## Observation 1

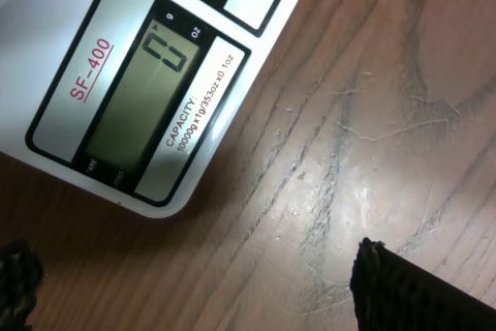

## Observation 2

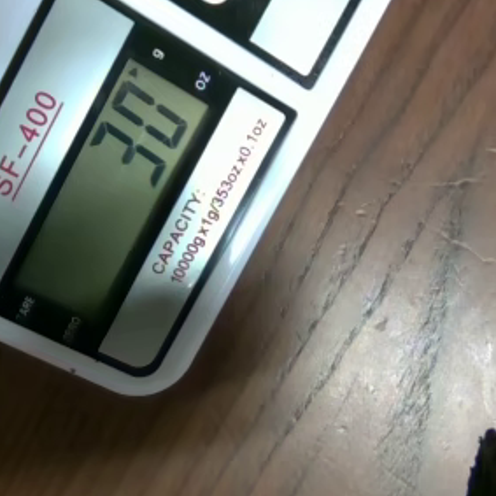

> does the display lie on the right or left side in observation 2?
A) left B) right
A
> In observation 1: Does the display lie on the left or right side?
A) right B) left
B
